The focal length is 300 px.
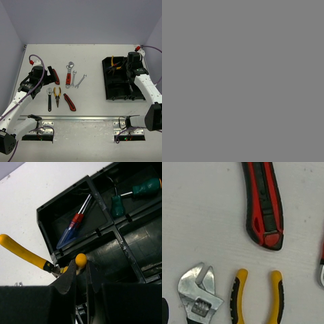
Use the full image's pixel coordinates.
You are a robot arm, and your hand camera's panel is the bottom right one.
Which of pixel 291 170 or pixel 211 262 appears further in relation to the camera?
pixel 291 170

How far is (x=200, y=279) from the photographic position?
12.25 inches

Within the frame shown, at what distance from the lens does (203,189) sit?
0.327 metres

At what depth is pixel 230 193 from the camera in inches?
13.00

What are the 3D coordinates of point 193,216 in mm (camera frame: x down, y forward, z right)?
(-27, 323, -51)

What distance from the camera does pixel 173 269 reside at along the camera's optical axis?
31.4cm

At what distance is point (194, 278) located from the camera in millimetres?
305

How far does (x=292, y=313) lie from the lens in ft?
1.066

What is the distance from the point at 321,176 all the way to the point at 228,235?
128 millimetres

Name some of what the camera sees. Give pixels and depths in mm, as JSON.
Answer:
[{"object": "loose tools", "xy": [259, 183], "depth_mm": 320}]

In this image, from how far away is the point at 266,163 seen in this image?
322 mm

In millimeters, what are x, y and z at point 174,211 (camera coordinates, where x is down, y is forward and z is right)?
(-32, 321, -71)

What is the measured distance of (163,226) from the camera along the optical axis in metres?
0.318

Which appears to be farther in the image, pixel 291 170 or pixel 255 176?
pixel 291 170

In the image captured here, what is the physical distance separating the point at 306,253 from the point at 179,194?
15.0cm

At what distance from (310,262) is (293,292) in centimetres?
4.0

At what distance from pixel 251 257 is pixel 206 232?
0.054 meters
